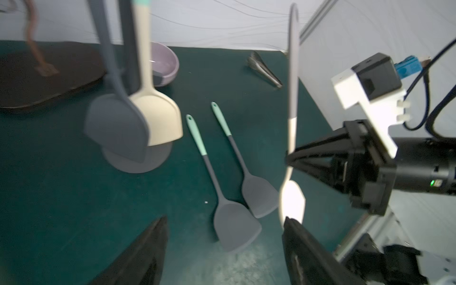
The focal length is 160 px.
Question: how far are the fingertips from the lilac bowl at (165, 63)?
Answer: 44.3 cm

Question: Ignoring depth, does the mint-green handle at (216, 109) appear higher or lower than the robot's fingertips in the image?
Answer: higher

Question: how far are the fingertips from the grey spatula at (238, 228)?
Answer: 27.8 cm

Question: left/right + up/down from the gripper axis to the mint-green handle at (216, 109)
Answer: 2.7 cm left, 5.5 cm down

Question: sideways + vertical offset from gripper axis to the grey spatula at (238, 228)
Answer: 2.8 cm right, 22.6 cm down

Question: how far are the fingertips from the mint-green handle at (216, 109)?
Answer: 40.0 cm

